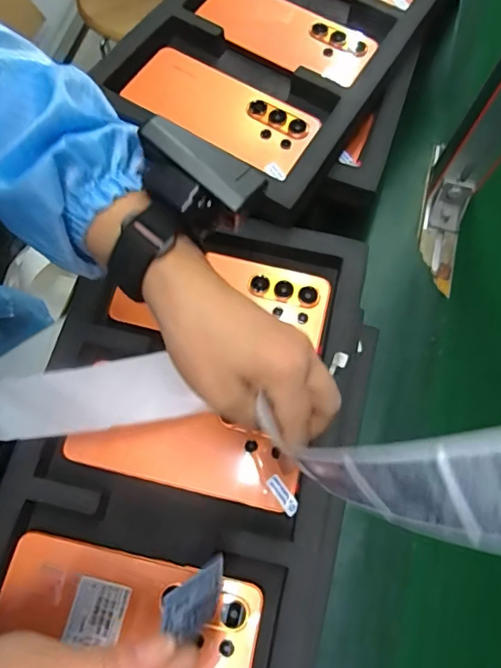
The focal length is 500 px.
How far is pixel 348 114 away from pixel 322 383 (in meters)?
0.26

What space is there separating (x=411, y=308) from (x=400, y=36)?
0.877ft

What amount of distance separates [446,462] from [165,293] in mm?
152

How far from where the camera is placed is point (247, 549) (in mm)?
341

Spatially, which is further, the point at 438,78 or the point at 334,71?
the point at 438,78

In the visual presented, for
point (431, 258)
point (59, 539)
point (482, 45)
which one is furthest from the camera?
point (482, 45)

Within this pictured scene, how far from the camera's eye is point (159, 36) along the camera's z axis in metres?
0.45

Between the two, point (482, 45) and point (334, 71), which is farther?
point (482, 45)

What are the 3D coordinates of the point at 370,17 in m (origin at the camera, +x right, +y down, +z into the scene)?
(0.115, -0.306, 0.456)

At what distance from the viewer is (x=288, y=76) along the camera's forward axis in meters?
0.44

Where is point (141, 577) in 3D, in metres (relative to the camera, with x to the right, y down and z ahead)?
(-0.072, 0.160, 0.341)

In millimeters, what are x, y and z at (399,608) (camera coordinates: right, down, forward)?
(130, 235, 444)

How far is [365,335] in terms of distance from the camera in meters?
0.48

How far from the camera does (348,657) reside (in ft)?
1.41

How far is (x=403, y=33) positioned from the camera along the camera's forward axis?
45.1cm

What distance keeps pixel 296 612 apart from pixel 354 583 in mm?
128

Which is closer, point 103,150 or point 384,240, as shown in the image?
point 103,150

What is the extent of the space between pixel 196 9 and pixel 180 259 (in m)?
0.32

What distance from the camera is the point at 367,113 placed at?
46.1cm

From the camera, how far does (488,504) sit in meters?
0.17

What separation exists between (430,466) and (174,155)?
0.19 meters

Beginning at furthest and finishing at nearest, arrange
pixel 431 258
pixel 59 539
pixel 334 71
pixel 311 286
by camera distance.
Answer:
pixel 431 258, pixel 334 71, pixel 311 286, pixel 59 539

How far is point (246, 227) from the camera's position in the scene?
404mm
